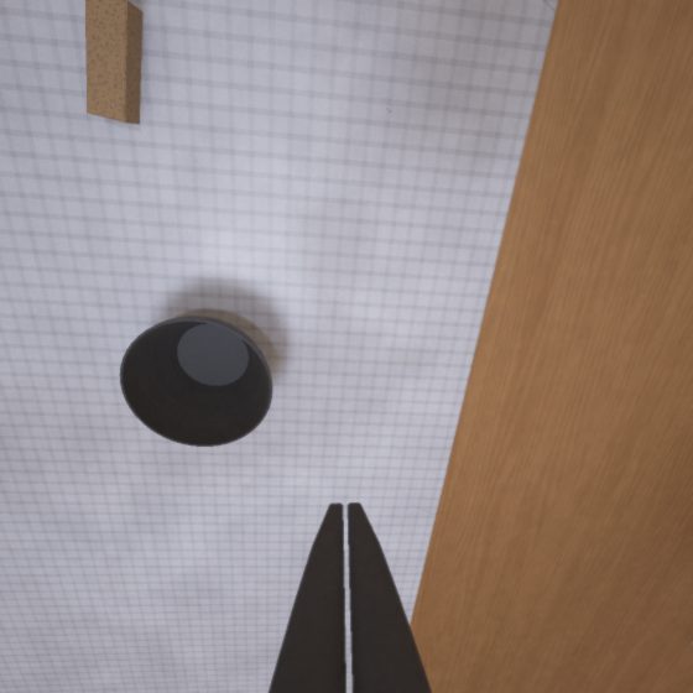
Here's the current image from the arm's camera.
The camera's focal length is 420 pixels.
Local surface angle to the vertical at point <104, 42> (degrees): 90
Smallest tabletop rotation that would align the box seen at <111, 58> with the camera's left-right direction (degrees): 77
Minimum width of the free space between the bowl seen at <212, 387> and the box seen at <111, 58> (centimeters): 10.4
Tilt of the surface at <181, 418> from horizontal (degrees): 68
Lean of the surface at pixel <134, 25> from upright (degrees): 0
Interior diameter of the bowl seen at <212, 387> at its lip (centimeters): 8.8
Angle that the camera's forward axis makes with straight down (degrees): 26
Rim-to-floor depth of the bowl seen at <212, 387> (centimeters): 4.3
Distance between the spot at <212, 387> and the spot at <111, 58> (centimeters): 19.9
